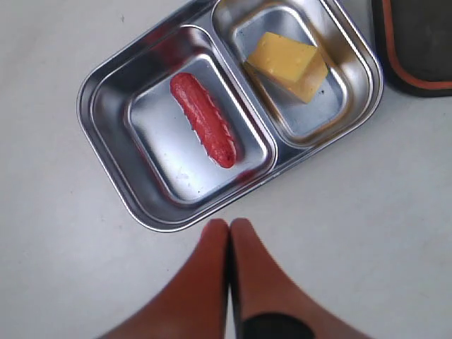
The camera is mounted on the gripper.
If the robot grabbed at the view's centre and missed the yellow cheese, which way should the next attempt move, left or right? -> right
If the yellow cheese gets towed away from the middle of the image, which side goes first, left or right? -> right
